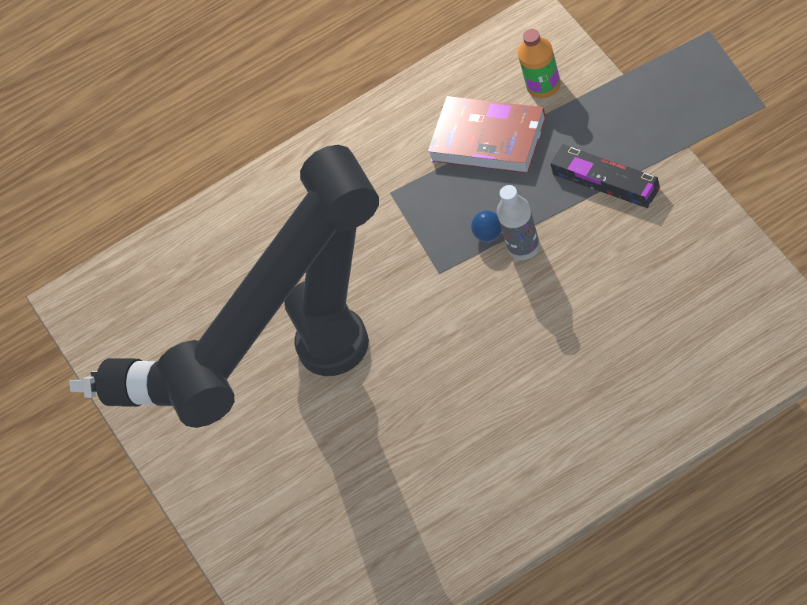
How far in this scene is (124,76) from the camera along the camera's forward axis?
20.527 feet

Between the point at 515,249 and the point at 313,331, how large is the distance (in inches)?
15.83

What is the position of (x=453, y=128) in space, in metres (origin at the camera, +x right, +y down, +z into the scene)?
(0.091, -0.317, 5.041)

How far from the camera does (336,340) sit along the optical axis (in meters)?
4.769

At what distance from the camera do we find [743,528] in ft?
17.423

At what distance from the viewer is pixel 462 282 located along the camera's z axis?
16.041ft

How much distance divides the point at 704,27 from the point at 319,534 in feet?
6.056

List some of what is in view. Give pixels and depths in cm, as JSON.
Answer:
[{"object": "bottle", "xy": [538, 65], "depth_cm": 500.2}, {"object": "book", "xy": [487, 134], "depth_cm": 501.8}]

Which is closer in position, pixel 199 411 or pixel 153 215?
pixel 199 411

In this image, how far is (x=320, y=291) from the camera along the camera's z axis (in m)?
4.690

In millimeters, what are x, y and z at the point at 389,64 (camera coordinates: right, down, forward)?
(-31, -526, 6121)

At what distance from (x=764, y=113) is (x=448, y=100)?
1022 millimetres

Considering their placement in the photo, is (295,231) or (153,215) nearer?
(295,231)

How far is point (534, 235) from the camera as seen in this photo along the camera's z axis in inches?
191.19

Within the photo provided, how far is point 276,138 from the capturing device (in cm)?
607.1

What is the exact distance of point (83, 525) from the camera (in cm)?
561.4

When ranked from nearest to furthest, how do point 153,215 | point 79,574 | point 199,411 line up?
point 199,411 → point 79,574 → point 153,215

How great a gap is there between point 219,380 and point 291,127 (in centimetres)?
167.9
